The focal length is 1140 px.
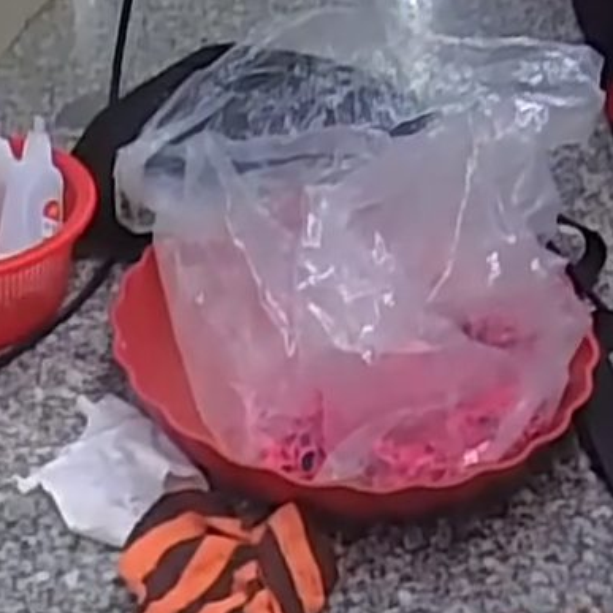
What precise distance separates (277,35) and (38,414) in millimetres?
272

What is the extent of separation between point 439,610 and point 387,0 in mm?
719

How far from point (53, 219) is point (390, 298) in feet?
0.768

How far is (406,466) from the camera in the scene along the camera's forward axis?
0.537m

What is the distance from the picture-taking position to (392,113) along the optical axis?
68.0 centimetres

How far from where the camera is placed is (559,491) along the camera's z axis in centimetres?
56.8

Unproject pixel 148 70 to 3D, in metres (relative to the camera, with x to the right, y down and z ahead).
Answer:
(-0.135, -0.201, 0.961)

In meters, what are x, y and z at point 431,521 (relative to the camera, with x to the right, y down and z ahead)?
(0.060, 0.103, 0.548)

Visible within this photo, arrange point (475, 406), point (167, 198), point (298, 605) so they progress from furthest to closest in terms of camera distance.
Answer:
point (167, 198) → point (475, 406) → point (298, 605)

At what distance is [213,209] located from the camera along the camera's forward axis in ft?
2.037

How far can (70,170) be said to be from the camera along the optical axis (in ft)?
2.194

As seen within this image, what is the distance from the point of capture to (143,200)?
638mm

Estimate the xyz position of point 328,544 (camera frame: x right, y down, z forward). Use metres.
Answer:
(0.010, 0.111, 0.537)

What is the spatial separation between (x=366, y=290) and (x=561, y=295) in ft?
0.363

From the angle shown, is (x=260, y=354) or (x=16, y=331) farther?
(x=16, y=331)

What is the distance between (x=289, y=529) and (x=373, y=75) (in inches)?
12.83

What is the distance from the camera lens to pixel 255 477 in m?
0.511

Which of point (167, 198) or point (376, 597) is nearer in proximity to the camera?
point (376, 597)

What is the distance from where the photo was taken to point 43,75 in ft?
3.006

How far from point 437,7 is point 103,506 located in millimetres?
684

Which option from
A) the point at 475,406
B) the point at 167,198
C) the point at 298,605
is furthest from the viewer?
the point at 167,198

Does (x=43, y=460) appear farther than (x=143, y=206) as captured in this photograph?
No

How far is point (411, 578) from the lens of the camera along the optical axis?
52.0 cm
